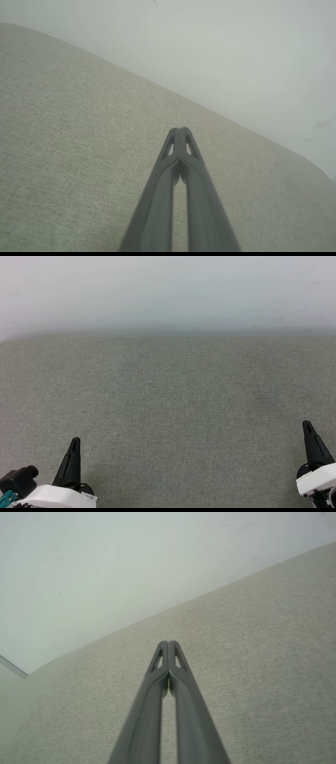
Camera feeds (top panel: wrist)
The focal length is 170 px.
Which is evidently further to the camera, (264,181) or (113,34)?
(113,34)

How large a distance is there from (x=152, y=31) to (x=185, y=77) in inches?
7.15

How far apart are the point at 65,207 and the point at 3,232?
0.044 metres

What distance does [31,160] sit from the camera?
0.178m

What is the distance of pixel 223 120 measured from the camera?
17.87 inches

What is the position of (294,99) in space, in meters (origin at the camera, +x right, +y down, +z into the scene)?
(0.509, -0.106, 0.632)

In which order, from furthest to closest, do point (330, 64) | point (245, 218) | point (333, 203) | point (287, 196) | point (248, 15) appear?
point (330, 64) > point (248, 15) > point (333, 203) > point (287, 196) > point (245, 218)

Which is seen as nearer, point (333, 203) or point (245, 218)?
point (245, 218)

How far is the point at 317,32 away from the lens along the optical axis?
492mm

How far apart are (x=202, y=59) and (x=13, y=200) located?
1.867 feet

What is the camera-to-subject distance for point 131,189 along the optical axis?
201 millimetres

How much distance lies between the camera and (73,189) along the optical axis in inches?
6.93

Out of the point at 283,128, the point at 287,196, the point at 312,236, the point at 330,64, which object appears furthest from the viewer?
the point at 283,128

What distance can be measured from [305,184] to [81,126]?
0.497m

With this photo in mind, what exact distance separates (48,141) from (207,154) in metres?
0.228

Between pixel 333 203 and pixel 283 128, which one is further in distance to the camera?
pixel 283 128

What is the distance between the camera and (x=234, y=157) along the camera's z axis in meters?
0.334

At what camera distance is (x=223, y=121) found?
45.0 centimetres

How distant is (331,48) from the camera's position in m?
0.513

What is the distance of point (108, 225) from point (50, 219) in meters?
0.049

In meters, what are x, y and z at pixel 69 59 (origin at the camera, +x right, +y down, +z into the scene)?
(-0.193, -0.131, 0.349)

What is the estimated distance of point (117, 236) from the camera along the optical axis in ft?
0.538

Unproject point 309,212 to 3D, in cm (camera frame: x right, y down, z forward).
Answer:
(28.0, 17.4, 30.9)
